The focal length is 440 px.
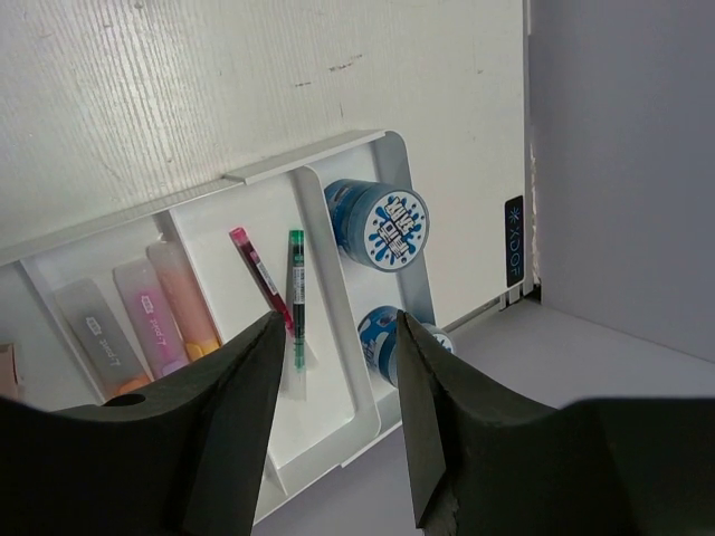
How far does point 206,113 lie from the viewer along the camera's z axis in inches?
11.64

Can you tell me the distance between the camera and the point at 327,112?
34.6 cm

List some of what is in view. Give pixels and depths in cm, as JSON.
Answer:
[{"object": "green pen", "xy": [295, 293], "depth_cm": 35.5}, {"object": "red pen", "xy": [258, 277], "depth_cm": 33.6}]

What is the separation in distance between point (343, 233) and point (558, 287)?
37.3cm

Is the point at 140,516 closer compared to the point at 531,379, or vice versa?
the point at 140,516

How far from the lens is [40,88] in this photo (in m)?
0.243

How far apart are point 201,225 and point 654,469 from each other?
310mm

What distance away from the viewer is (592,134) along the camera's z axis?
18.25 inches

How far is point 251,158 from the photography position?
321mm

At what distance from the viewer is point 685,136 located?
0.394 m

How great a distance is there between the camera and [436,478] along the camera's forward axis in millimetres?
75

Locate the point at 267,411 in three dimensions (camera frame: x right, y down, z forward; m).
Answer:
(-0.025, 0.038, 0.122)

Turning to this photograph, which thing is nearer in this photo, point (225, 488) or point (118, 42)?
point (225, 488)

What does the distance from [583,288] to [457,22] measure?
34.4cm

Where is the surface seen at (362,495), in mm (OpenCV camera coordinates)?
(4, 194, 383)

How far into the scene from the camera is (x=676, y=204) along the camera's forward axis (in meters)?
0.421

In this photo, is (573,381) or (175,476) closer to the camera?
(175,476)

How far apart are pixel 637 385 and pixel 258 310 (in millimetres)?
379
